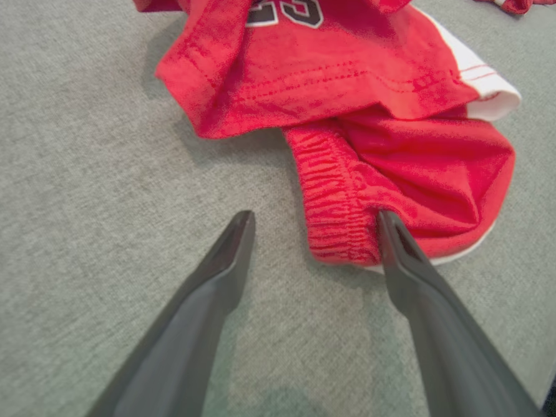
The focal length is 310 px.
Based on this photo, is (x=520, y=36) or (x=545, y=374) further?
(x=520, y=36)

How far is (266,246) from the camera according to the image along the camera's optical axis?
11.3cm

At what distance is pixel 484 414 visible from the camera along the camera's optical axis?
50 millimetres

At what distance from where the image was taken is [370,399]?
98mm

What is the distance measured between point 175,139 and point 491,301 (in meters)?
0.153

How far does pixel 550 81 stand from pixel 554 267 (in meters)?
0.189

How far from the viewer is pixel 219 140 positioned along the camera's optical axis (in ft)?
0.437

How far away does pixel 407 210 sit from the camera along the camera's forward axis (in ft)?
0.343

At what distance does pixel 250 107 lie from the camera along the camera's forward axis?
4.45 inches

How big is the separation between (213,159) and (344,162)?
5.5cm

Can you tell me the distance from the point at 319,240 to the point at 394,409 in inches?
2.43

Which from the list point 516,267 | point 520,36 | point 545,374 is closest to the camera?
point 545,374

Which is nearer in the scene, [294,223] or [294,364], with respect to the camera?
[294,364]

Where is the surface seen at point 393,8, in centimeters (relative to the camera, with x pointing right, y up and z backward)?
(4.3, 7.4, -10.6)

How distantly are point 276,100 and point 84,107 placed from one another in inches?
3.30

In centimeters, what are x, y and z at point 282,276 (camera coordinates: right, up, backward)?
(0.2, -2.4, -10.9)

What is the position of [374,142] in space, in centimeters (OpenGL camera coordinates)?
(3.7, 2.6, -11.3)

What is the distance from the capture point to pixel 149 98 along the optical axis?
0.460 ft

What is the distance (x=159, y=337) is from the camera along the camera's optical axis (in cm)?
6.5

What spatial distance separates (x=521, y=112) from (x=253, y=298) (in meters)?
0.225

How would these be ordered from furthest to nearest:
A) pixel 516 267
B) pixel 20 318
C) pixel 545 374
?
pixel 516 267 > pixel 545 374 > pixel 20 318

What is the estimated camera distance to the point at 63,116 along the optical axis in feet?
0.423

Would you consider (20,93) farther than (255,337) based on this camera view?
Yes
